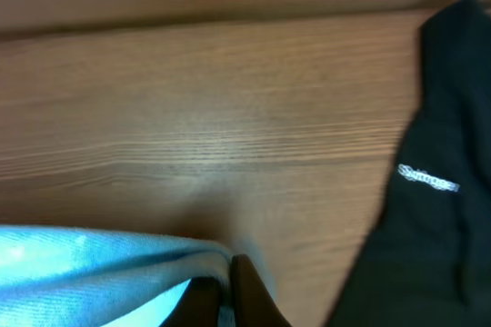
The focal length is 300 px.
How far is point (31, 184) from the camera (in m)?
0.308
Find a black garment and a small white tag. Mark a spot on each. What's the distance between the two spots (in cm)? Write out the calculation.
Black garment: at (435, 275), depth ≈ 30.6 cm
Small white tag: at (416, 175), depth ≈ 31.6 cm
Offset across the image ≈ 10.5 cm
Depth offset = 31.6 − 30.6 = 1.0 cm
Straight-line distance = √(offset across the image² + depth offset²) = √(10.5² + 1.0²) = 10.5 cm
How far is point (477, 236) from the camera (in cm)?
30.3
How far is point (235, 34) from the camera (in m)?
0.331
